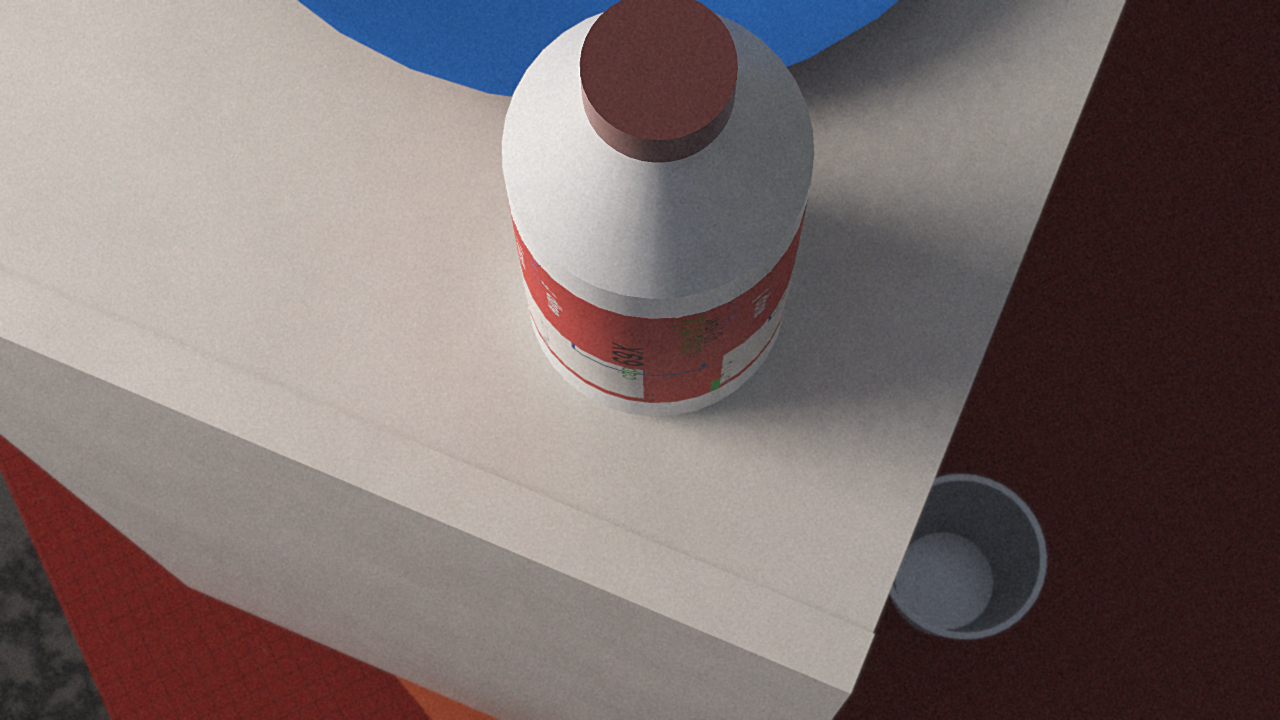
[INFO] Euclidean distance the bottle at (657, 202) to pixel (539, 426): 134 millimeters
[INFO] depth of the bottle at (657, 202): 469 millimeters
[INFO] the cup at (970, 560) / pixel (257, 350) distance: 637 millimeters
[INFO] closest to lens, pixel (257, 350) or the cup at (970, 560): pixel (257, 350)
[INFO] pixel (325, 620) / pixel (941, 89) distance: 495 millimeters
